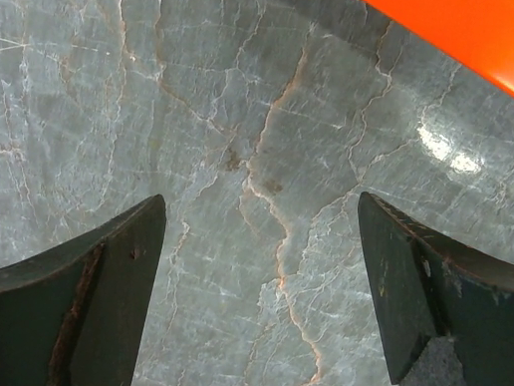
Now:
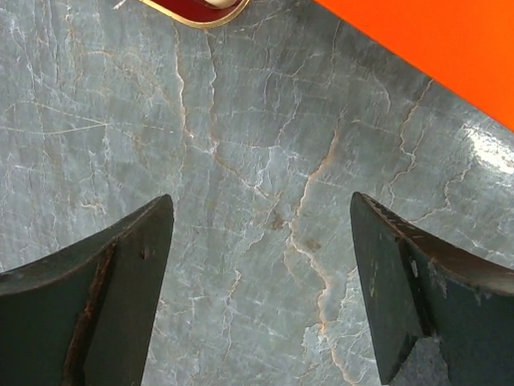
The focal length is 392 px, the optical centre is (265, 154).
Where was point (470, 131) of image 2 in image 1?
hidden
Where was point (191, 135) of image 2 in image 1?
[132, 57]
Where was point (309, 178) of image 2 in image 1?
[271, 106]
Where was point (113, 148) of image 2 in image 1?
[33, 76]
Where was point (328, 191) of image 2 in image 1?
[292, 121]
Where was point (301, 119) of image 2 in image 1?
[264, 34]
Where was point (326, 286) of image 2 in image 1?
[286, 235]
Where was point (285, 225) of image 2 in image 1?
[242, 165]
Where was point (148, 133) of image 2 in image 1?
[79, 55]
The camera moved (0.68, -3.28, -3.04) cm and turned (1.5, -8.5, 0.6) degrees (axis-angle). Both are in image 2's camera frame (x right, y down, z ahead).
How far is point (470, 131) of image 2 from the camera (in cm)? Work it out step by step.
Match in image 1: hidden, so can't triangulate
Depth ≈ 18.8 cm
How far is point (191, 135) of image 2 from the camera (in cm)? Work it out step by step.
Match in image 1: (132, 57)
Lens distortion: small
Without the rotation = (132, 57) rotated by (-1.5, 8.5, -0.6) degrees = (194, 72)
Shift in y = 72 − 135 = -63 px
Pixels from centre = 72 − 154 = -82 px
Depth = (focal length × move down − pixels from centre × move ahead) / shift = (392 × (-3.28) − (-82) × (-3.04)) / (-63) = (-1285.76 − 249.28) / (-63) = -1535.04 / (-63) = 24.4 cm
